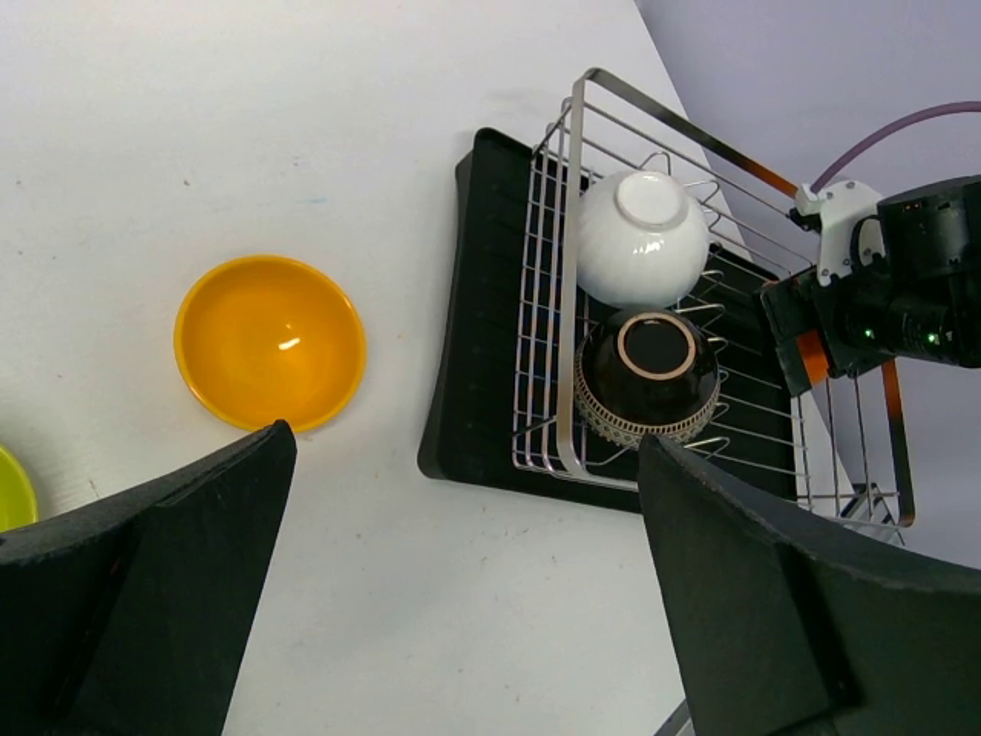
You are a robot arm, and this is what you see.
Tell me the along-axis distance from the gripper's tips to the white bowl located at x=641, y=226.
27.8 centimeters from the fingertips.
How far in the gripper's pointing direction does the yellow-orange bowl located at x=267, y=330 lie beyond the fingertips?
Looks like 18.7 centimeters.
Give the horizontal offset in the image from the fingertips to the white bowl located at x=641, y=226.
Around 11.3 centimeters to the right.
